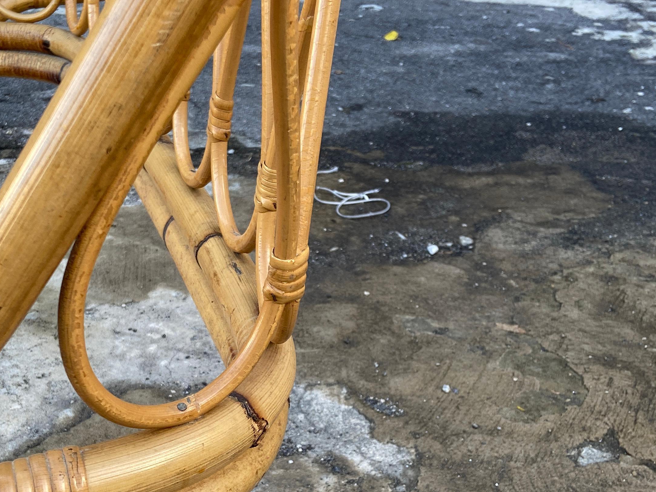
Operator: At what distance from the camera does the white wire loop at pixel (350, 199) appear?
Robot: Approximately 1.40 m
